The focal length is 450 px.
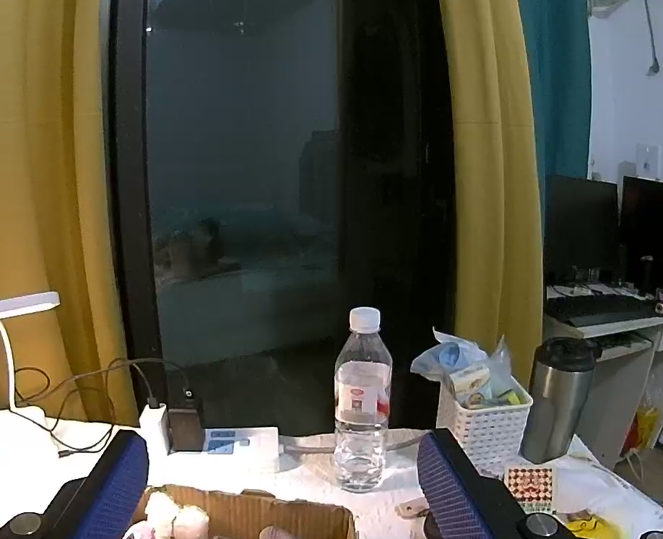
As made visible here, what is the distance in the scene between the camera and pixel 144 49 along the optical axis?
767mm

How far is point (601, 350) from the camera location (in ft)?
3.992

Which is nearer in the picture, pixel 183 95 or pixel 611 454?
pixel 183 95

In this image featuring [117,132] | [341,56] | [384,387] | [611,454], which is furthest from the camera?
[611,454]

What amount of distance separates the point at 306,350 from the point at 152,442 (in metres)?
0.639

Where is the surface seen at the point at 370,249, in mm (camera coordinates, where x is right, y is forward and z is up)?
(99, 1132, 51)

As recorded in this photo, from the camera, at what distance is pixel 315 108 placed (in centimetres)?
98.9

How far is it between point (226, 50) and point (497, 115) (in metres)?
0.617

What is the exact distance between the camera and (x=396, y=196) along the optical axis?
1132 millimetres

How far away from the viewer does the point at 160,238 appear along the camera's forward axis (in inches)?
34.51

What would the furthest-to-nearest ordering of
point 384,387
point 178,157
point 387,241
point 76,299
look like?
point 387,241 > point 178,157 > point 76,299 > point 384,387

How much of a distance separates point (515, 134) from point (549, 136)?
594mm

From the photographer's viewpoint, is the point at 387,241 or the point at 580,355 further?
the point at 387,241

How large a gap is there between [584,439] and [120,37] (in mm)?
1953

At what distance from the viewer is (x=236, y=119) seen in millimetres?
906

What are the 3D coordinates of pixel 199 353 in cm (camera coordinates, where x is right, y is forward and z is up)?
(-30.2, 97.7, -19.2)

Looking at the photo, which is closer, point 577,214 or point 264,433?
point 264,433

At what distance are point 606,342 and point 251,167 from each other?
1.223 m

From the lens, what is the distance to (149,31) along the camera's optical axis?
770 millimetres

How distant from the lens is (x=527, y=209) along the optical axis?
3.328 ft

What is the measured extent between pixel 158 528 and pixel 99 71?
0.620 m

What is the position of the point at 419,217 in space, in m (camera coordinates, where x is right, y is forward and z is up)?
(0.239, 1.180, 0.143)

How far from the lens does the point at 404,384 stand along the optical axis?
4.034 ft
